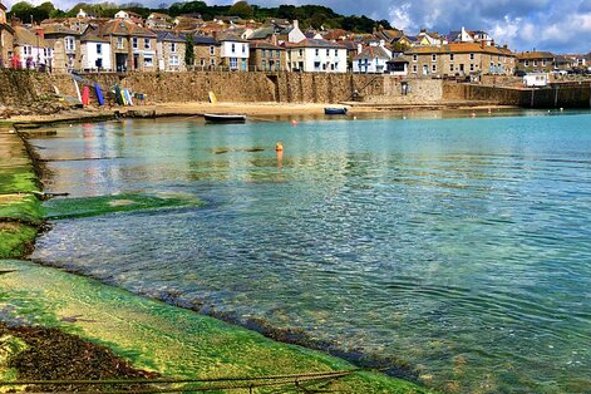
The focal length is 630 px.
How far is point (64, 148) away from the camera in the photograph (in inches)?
1589

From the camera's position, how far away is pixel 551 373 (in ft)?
24.7

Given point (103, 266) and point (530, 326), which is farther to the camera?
point (103, 266)

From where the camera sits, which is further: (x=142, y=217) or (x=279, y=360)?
(x=142, y=217)

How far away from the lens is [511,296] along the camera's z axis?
10.5 meters

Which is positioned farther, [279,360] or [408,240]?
[408,240]

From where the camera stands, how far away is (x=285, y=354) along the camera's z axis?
7.80 meters

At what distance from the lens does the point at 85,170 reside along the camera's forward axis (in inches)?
1160

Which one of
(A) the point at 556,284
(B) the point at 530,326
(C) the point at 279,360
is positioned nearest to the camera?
(C) the point at 279,360

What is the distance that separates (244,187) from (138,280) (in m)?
12.6

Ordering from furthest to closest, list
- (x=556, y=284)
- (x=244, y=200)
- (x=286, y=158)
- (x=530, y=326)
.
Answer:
(x=286, y=158), (x=244, y=200), (x=556, y=284), (x=530, y=326)

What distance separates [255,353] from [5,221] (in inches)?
387

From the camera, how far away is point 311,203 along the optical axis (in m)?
20.4

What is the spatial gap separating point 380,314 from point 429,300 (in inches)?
44.9

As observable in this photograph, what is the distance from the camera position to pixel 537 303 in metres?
10.2

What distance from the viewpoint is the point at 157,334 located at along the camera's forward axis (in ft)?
27.7

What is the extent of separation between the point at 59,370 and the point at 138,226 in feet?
33.2

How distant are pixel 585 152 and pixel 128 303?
116ft

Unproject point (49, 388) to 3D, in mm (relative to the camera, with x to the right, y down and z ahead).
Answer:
(-2374, 1848, 6230)

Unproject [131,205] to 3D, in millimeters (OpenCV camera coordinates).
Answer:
(-5047, 248, 19661)

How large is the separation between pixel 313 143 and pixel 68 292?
37576mm

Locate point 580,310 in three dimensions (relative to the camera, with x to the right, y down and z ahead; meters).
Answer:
(4.46, 1.78, 9.82)

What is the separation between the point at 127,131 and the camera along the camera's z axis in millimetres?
58914
